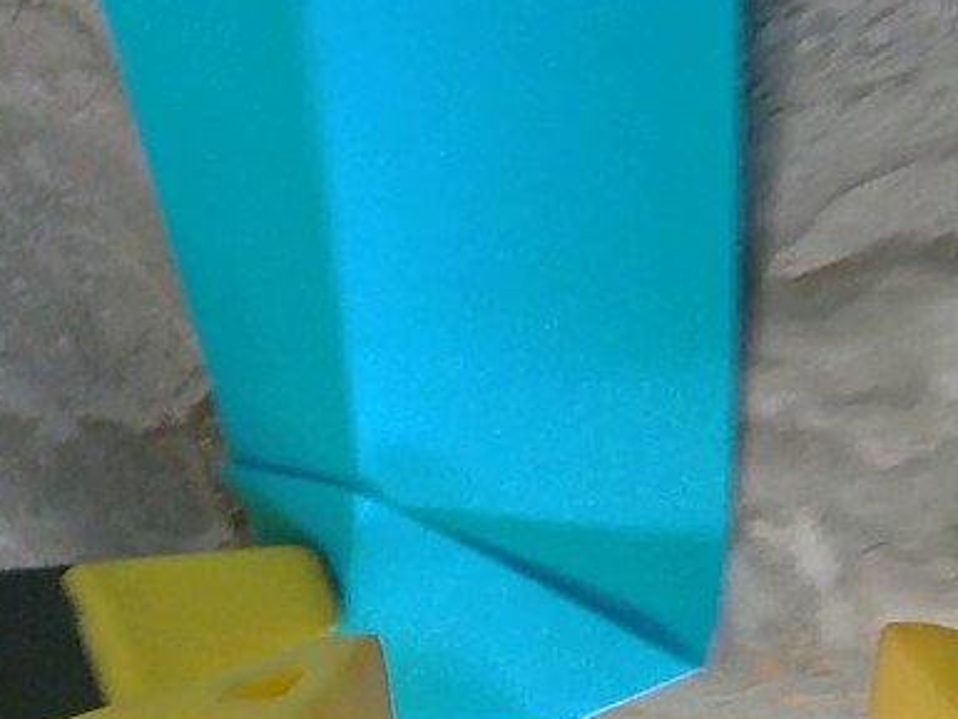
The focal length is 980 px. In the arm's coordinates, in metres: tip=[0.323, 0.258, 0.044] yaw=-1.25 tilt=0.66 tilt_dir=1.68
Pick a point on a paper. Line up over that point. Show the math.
Paper: at (424, 3)
Where the gripper would land: (770, 553)
Offset right in the image: about -0.041 m
Offset up in the image: about 0.062 m
Image right, in the arm's axes = (cos(yaw), sin(yaw)) = (cos(-1.25), sin(-1.25)) = (0.315, -0.949)
Image up, in the arm's axes = (-sin(yaw), cos(yaw)) = (0.949, 0.315)
Move = offset right * image right + offset up * image up = -0.041 * (0.315, -0.949) + 0.062 * (0.949, 0.315) = (0.046, 0.058) m
Goal = tip + move = (0.323, 0.258) + (0.046, 0.058) = (0.369, 0.316) m
Distance to move = sqrt(0.046^2 + 0.058^2) = 0.074 m
Lined up before moving (within 0.02 m)? 0.074 >= 0.02, so no
